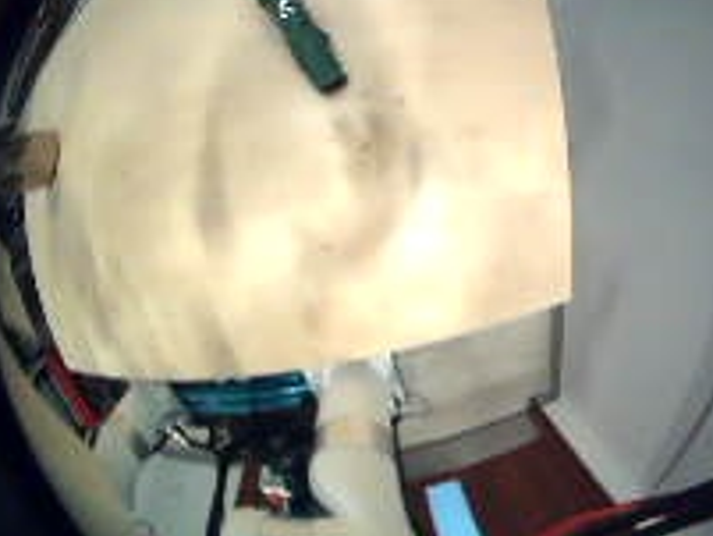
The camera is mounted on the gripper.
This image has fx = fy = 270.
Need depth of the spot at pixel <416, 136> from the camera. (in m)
~0.267 metres.

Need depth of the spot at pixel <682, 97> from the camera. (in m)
~0.204 metres.

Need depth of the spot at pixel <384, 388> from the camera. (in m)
~0.405 metres.

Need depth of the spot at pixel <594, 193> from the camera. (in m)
~0.644 metres.

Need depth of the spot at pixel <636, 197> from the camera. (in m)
~0.458 metres.

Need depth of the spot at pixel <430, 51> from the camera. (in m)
~0.232 metres.

